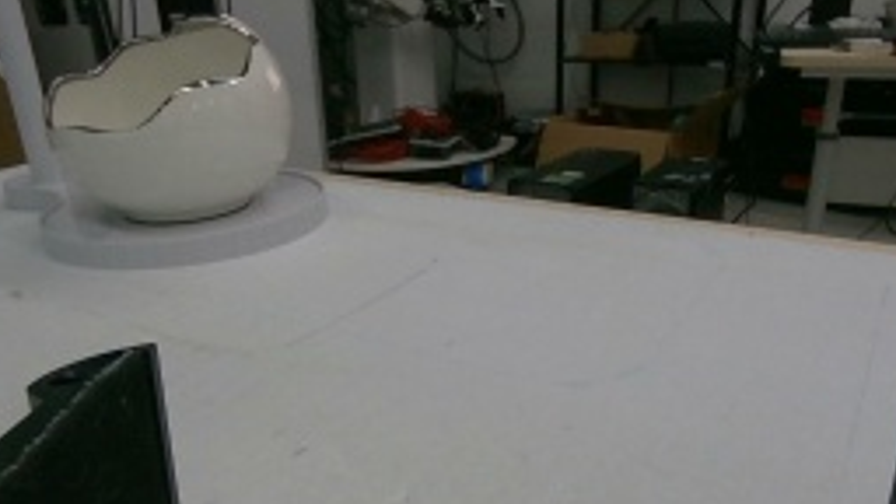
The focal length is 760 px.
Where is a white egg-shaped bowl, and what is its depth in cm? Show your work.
Position in the image: (169, 124)
Opposite edges: (63, 168), (284, 89)
Size in pixels = sqrt((284 - 63)^2 + (168 - 89)^2) = 235 px
Physical size ≈ 12.5 cm
Distance from the camera = focal length * physical size / size in pixels = 760 * 12.5 / 235 = 40.4 cm
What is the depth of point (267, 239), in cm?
41.5
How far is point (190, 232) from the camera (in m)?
0.41
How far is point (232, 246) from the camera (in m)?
0.41
